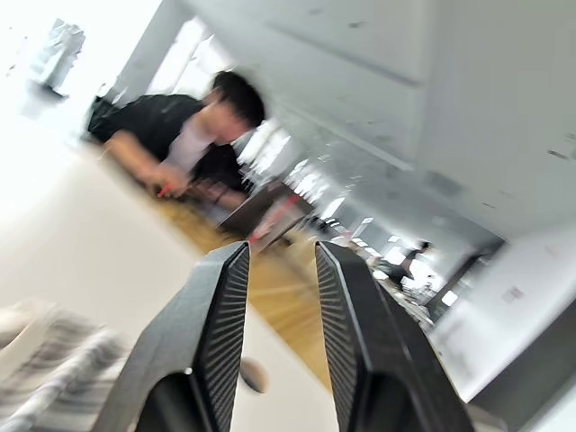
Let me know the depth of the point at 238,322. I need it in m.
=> 0.079 m or so.
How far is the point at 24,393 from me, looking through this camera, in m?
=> Close to 0.158 m.
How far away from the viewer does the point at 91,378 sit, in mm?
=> The camera is 191 mm from the point at 91,378.
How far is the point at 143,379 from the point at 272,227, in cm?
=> roughly 70.6 cm
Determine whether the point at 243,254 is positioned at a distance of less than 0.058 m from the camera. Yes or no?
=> no
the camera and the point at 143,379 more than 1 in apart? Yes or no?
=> yes
